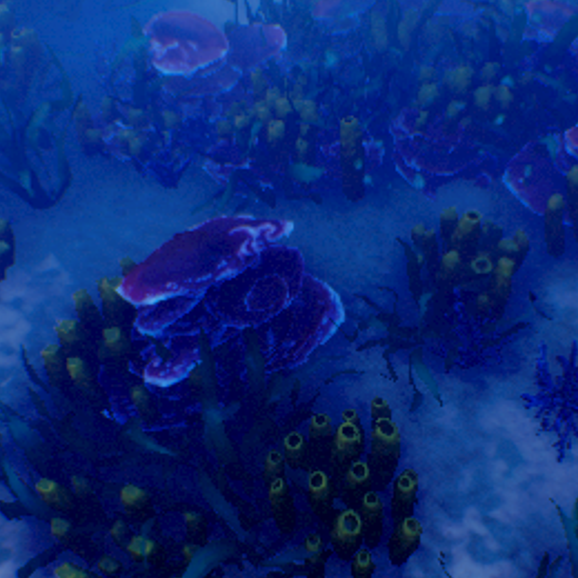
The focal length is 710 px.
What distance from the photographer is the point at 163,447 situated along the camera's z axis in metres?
4.13

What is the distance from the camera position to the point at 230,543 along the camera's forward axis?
3.76 meters

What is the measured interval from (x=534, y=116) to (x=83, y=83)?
16.3 ft

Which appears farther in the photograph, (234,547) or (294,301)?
(294,301)

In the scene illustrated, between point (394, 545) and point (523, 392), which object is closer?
point (394, 545)

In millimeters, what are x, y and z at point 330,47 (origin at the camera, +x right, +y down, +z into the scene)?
(519, -2734, 8895)

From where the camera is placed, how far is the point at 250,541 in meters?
4.08

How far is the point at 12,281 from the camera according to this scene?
5973 mm

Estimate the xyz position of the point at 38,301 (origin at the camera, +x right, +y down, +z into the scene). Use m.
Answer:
(-1.95, 0.15, 5.77)

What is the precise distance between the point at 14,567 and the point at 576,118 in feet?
17.6

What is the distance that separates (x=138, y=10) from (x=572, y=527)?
8.19m

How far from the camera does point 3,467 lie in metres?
4.09

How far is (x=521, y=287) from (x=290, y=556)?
2.92 meters

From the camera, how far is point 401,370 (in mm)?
4996

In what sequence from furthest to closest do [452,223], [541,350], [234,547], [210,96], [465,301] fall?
[210,96]
[452,223]
[465,301]
[541,350]
[234,547]

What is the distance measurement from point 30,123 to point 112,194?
0.90m

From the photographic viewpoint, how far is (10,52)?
25.8 feet

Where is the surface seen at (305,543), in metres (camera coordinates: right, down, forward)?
(0.10, 1.41, 3.73)

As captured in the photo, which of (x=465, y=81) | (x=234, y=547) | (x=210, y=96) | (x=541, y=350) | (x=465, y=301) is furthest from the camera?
(x=210, y=96)

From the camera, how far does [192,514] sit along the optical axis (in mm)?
3953

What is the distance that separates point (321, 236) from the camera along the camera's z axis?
6109mm

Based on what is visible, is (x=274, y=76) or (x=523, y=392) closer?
(x=523, y=392)

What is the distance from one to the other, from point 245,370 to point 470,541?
1819mm
